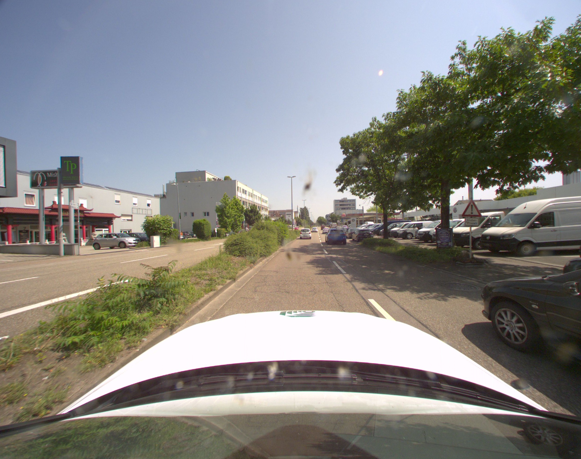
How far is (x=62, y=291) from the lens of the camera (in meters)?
4.99

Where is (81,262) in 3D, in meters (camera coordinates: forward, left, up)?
(10.50, 10.29, -1.65)

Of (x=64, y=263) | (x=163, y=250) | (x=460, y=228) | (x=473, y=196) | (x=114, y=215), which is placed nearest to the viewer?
(x=64, y=263)

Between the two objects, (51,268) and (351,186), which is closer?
(51,268)

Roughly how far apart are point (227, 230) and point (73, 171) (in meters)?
24.7

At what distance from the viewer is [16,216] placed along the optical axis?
906 inches

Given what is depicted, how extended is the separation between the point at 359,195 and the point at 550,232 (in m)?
15.6

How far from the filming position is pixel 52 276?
23.2 ft

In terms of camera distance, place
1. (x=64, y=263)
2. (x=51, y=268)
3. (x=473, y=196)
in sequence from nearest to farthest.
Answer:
(x=51, y=268) < (x=64, y=263) < (x=473, y=196)

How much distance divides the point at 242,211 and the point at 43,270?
1364 inches

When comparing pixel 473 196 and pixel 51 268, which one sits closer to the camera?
pixel 51 268

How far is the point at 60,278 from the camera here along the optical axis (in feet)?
21.5

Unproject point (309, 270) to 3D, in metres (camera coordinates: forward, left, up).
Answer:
(8.24, -0.57, -1.58)

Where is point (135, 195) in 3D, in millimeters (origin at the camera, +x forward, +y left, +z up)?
(42421, 31122, 6255)

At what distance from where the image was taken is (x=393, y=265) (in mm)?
9320

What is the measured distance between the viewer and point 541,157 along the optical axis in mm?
6786

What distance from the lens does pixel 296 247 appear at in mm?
18504

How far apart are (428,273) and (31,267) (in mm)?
16122

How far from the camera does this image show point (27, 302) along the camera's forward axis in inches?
166

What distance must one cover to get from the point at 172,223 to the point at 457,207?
39879 millimetres

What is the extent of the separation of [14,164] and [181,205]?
47.4 meters

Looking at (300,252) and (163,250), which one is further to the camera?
(163,250)

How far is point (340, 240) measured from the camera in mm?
19962
